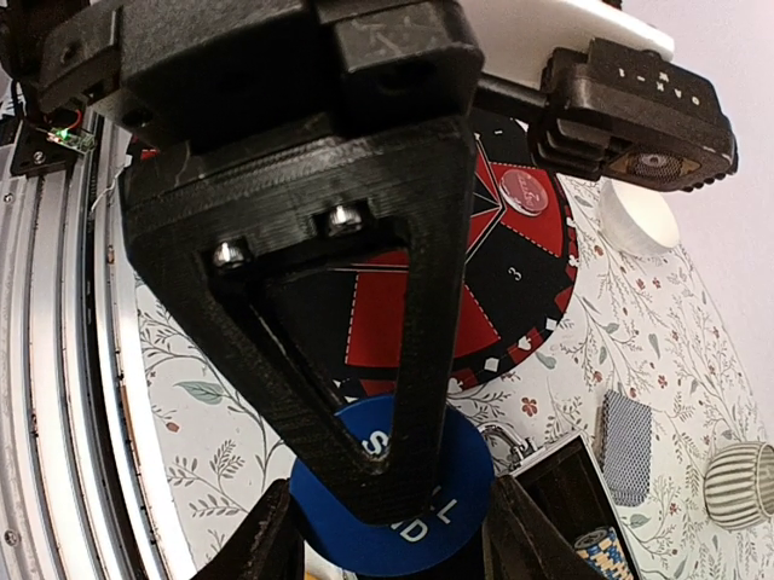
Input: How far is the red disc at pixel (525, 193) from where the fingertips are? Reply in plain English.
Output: About 41.0 centimeters.
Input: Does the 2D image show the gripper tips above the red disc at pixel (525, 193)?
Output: No.
